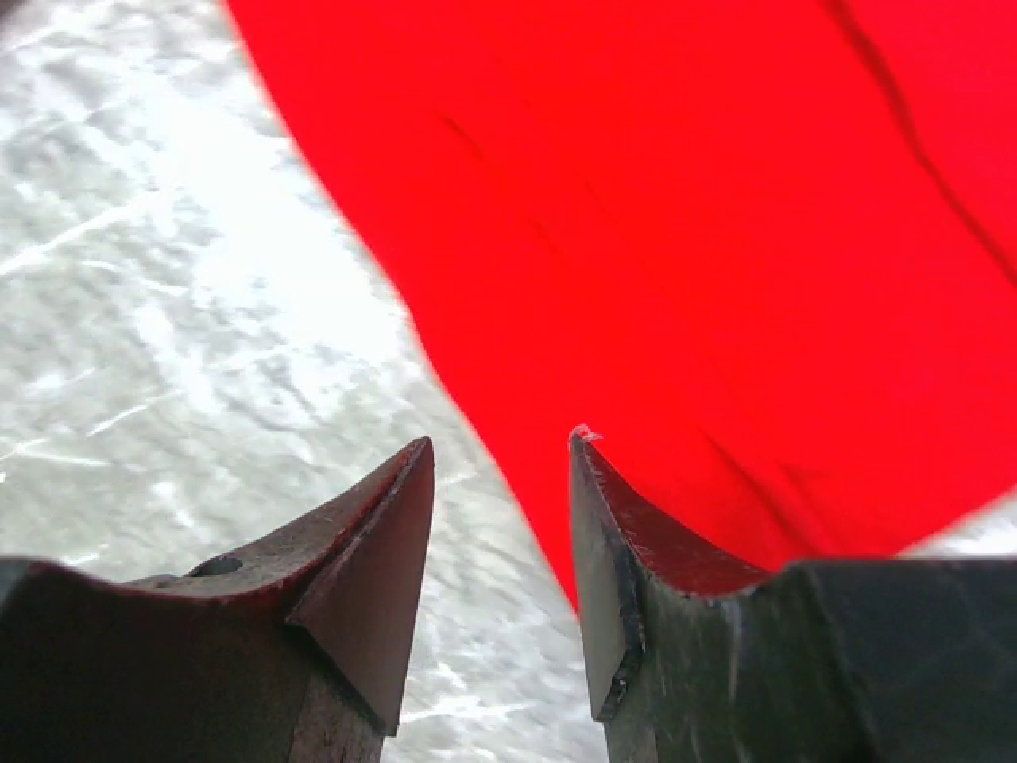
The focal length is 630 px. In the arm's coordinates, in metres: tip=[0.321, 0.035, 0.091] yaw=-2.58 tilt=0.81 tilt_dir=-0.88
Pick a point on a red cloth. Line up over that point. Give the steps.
Red cloth: pixel (704, 231)
Spot straight below the gripper: (536, 415)
Offset right in the picture ≈ 0.058 m
Offset up in the picture ≈ 0.064 m
Picture right, in the arm's axes = (cos(yaw), sin(yaw)) = (cos(-2.58), sin(-2.58)) = (-0.846, -0.533)
Picture up, in the arm's axes = (-sin(yaw), cos(yaw)) = (0.533, -0.846)
Move = offset right × picture right + offset up × picture up = 0.058 × (-0.846, -0.533) + 0.064 × (0.533, -0.846) = (-0.015, -0.085) m
Goal = tip + move = (0.321, 0.035) + (-0.015, -0.085) = (0.306, -0.050) m
Distance to move = √((-0.015)² + (-0.085)²) = 0.086 m
Lined up before moving (within 0.02 m)? 0.086 ≥ 0.02, so no
